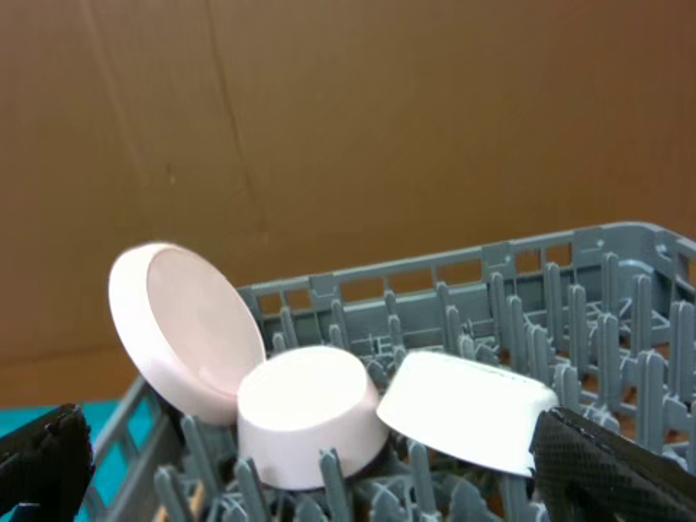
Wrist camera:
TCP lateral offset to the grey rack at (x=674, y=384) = 29cm right
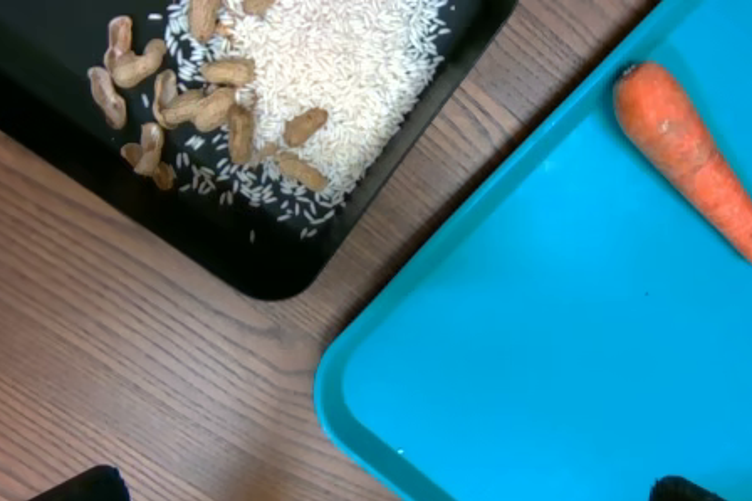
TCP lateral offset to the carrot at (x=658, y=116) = 12cm right
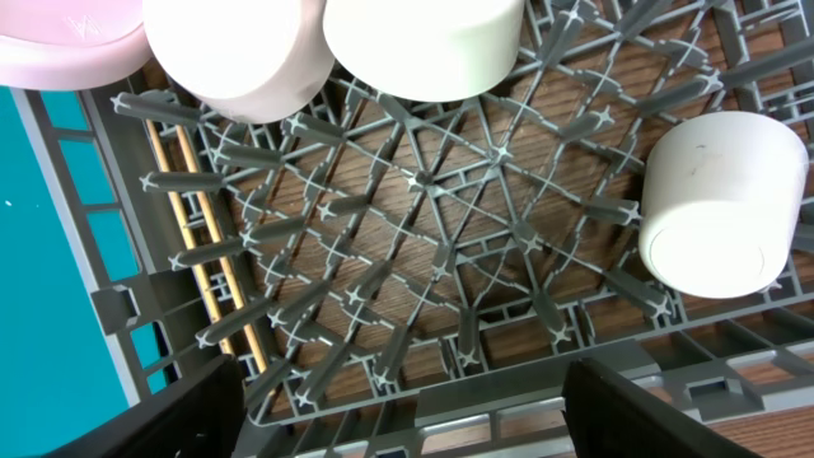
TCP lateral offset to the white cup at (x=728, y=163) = 16cm right
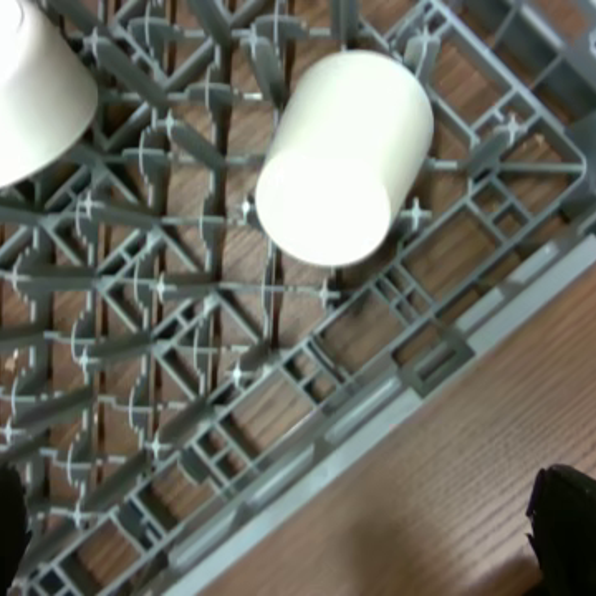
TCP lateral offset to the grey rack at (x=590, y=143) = 16cm right
